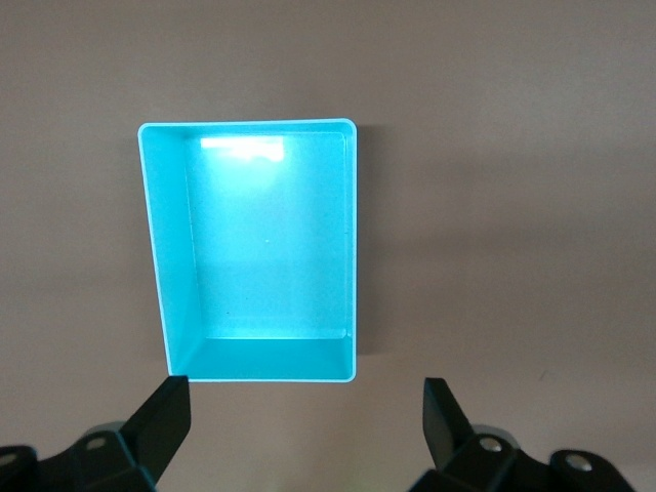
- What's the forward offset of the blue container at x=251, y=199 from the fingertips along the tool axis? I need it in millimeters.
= 400
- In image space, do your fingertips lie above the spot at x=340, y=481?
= yes
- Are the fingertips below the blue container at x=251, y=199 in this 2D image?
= yes
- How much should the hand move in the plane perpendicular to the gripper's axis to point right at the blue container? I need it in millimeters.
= 101 left; 99 up
